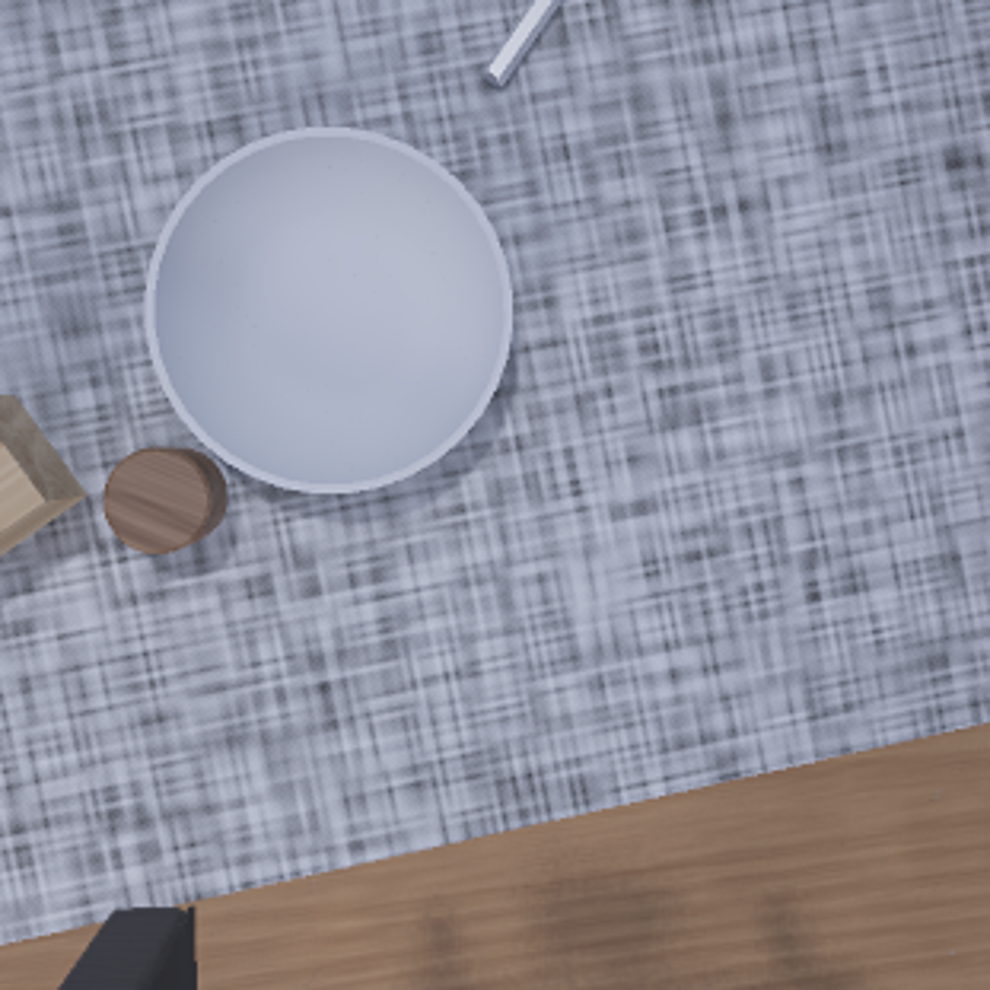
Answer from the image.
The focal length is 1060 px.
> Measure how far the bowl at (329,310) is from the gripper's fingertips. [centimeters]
28.6 centimeters
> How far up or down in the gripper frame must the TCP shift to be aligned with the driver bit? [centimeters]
up by 20.5 centimeters
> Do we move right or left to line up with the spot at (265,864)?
left
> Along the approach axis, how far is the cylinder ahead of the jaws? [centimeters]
22.6 centimeters
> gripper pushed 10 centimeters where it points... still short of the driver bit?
yes
